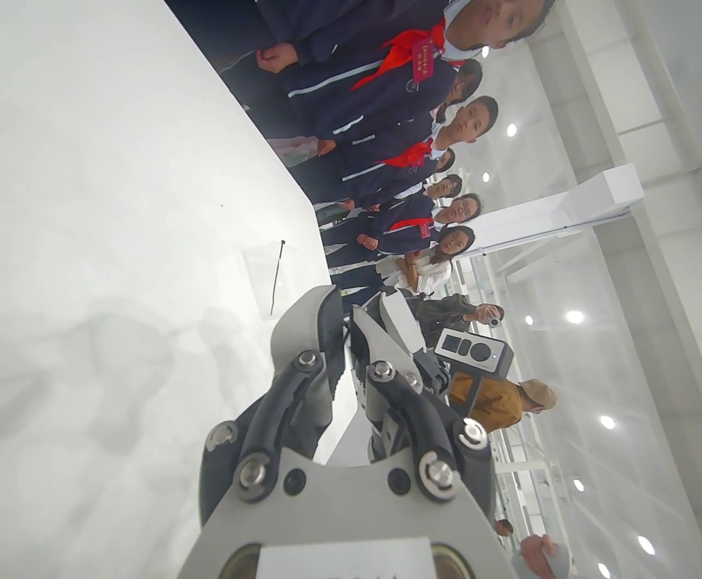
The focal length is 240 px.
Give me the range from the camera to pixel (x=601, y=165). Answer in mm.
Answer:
2239
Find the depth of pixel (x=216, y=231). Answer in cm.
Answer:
27.3
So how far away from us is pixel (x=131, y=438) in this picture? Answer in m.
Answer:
0.148
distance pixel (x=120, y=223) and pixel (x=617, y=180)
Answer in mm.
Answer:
2877
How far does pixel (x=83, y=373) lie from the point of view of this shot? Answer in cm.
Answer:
13.1
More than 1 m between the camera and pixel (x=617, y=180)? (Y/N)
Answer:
Y
